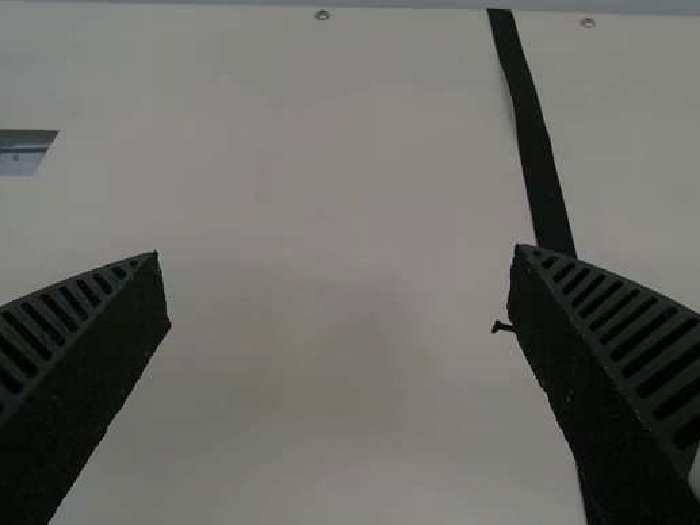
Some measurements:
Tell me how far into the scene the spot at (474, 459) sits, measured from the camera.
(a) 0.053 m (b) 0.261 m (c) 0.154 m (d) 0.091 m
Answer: (b)
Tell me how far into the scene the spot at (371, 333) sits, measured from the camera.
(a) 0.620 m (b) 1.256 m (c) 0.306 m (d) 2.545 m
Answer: (c)
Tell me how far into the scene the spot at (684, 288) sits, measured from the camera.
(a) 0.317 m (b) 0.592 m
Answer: (a)
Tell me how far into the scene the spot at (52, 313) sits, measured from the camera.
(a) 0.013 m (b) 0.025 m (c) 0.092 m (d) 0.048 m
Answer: (c)
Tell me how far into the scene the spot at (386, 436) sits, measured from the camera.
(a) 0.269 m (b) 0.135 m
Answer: (a)
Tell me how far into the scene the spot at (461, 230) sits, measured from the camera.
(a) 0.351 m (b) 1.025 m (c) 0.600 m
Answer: (a)
